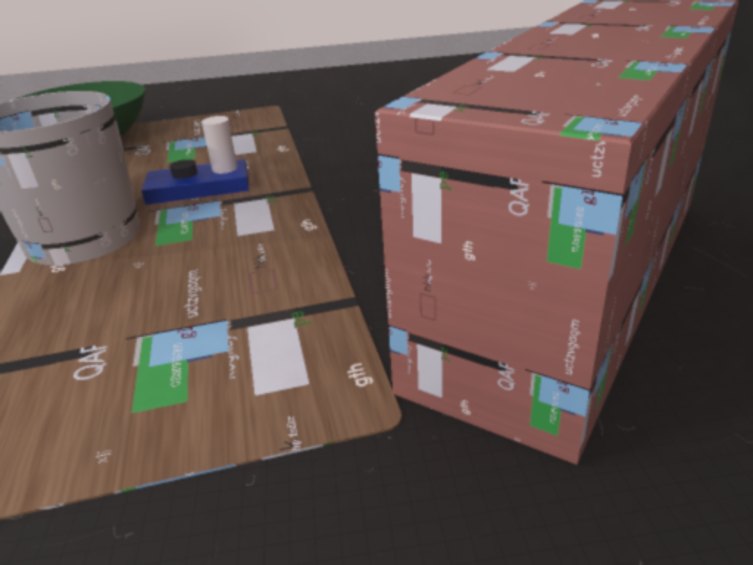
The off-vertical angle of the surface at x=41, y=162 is 2°.
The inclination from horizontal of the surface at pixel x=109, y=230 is 86°.
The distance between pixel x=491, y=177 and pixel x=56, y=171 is 27.1 cm.
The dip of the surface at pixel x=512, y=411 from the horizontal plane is 90°.
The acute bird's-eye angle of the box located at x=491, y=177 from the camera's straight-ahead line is 35°.
